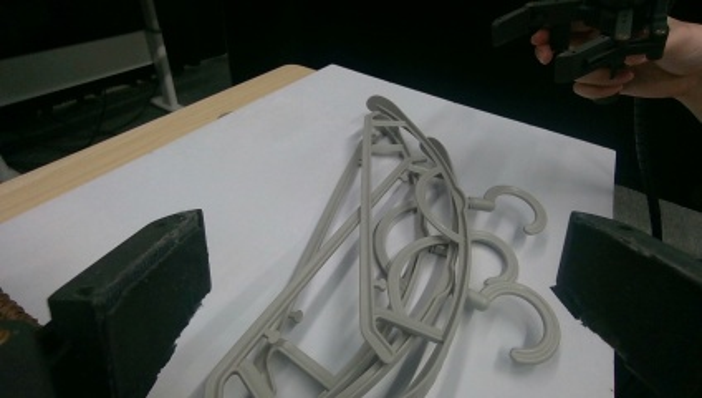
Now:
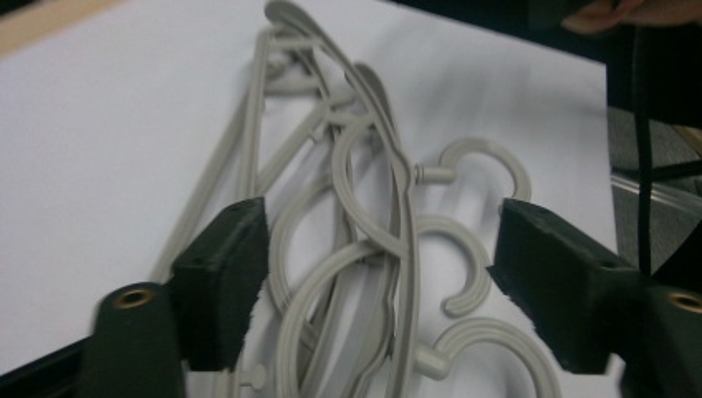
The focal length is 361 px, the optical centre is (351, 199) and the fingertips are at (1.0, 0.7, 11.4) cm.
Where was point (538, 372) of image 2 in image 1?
[545, 314]
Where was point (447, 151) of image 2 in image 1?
[489, 192]
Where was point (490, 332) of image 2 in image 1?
[516, 289]
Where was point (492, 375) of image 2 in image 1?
[516, 323]
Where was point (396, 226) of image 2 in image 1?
[456, 228]
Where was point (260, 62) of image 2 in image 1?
[367, 132]
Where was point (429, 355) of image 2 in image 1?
[476, 295]
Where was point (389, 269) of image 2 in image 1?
[452, 253]
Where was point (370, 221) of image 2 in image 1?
[439, 223]
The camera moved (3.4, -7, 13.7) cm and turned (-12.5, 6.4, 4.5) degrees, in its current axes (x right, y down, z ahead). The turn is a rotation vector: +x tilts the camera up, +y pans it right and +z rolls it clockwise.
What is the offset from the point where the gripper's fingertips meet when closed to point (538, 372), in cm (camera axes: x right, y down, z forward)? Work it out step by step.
Same point in image 1: (545, 314)
Lens distortion: small
With the camera's turn undone = (545, 314) rotated by (12.5, -6.4, -4.5) degrees = (494, 216)
Disparity in y = 216 − 372 = -156 px
Pixels from centre = 216 − 199 = 17 px
Depth = (focal length × move down − pixels from centre × move ahead) / disparity = (361 × (-7) − 17 × 13.7) / (-156) = (-2527 − 232.9) / (-156) = -2759.9 / (-156) = 17.7 cm
Right of the camera ≈ 9.3 cm
Down from the camera ≈ 8.6 cm
From the fingertips = (right, down, depth) − fingertips = (9.3, 8.6, 17.7) − (1.0, 0.7, 11.4) = (8.3, 7.9, 6.3) cm
Between the fingers? no
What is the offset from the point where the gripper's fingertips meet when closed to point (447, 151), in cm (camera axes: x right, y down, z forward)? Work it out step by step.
Same point in image 1: (489, 192)
Lens distortion: small
With the camera's turn undone = (489, 192) rotated by (12.5, -6.4, -4.5) degrees = (444, 104)
Disparity in y = 104 − 151 = -47 px
Pixels from centre = 104 − 199 = -95 px
Depth = (focal length × move down − pixels from centre × move ahead) / disparity = (361 × (-7) − (-95) × 13.7) / (-47) = (-2527 − (-1301.5)) / (-47) = -1225.5 / (-47) = 26.1 cm
Right of the camera = (x − centre x) × depth / focal length = (447 − 351) × 26.1 / 361 = 6.9 cm
Down from the camera = (y − centre y) × depth / focal length = (151 − 199) × 26.1 / 361 = -3.5 cm
From the fingertips = (right, down, depth) − fingertips = (6.9, -3.5, 26.1) − (1.0, 0.7, 11.4) = (5.9, -4.2, 14.7) cm
Between the fingers? no
